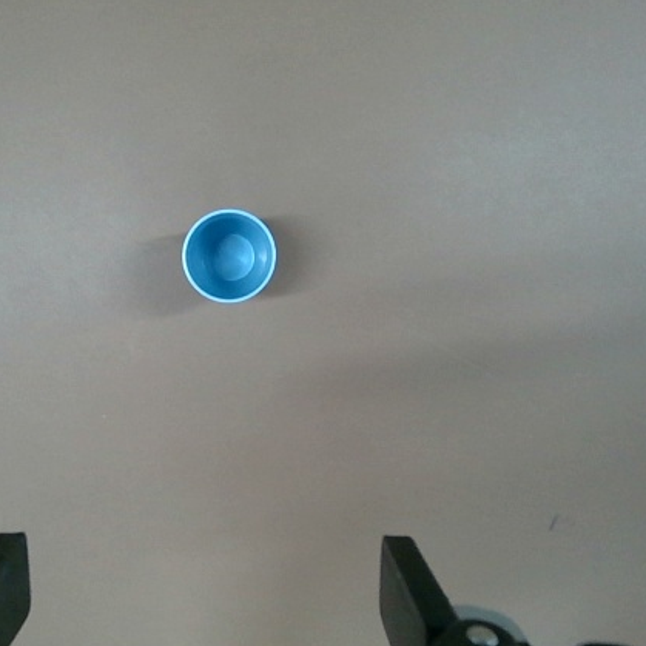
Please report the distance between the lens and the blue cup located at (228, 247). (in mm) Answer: 585 millimetres
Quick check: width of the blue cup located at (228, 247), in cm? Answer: 8.5 centimetres
